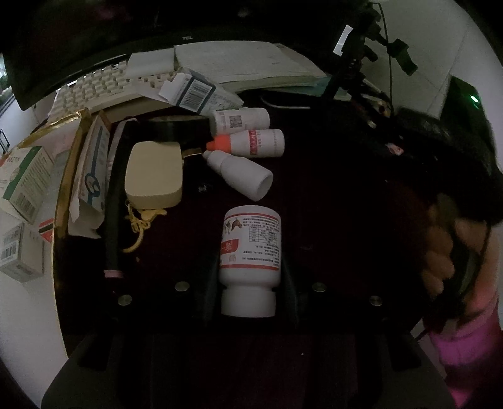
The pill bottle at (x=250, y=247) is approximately 3 centimetres in width.
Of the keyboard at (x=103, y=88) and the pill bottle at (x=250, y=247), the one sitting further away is the keyboard.
